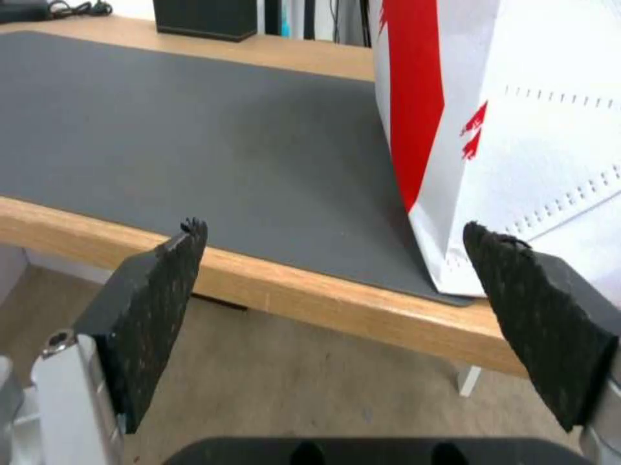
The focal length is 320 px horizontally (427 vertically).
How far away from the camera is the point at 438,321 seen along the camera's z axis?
0.719ft

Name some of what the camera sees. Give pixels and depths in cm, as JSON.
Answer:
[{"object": "bag", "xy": [512, 129], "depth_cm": 17.8}]

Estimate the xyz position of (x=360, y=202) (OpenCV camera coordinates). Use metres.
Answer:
(0.047, -0.021, 0.296)

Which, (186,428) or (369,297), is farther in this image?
(186,428)

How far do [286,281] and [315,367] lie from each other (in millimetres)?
917

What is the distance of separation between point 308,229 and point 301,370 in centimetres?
88.7

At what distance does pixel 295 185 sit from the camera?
30.8cm

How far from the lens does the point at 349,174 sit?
0.328 metres

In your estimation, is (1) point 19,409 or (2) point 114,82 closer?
(1) point 19,409

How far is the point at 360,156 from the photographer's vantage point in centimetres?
35.5

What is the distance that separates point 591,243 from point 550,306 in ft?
0.522

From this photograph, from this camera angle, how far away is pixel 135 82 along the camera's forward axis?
0.466 meters

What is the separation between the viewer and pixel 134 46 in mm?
612

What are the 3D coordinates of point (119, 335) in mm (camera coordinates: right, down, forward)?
(-47, 19, 76)

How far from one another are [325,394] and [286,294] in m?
0.876

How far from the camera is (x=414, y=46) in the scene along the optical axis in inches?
8.16

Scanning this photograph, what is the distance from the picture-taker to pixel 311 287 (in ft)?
0.750

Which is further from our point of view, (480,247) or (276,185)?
(276,185)
